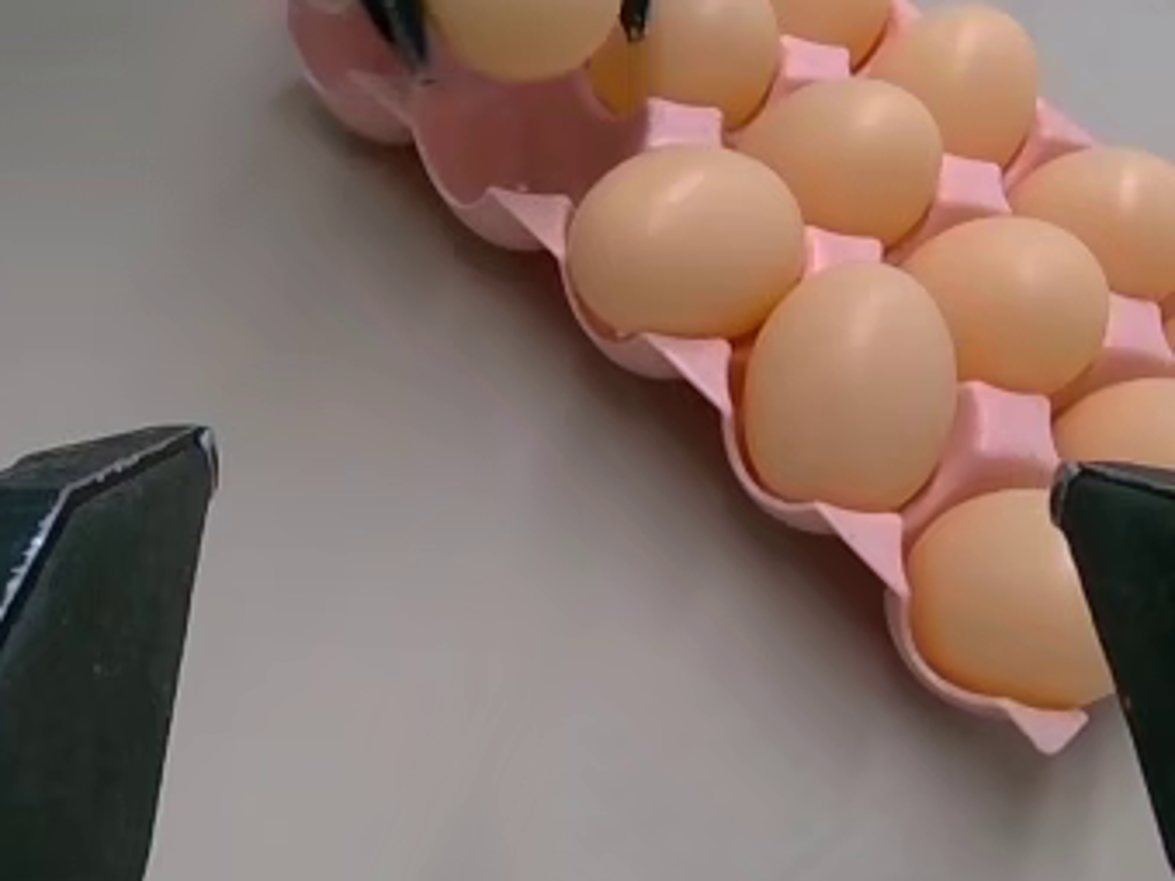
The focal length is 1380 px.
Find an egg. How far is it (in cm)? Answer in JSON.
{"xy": [854, 369], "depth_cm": 24.3}
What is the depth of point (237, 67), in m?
0.327
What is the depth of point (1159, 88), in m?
0.398
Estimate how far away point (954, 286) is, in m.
0.270
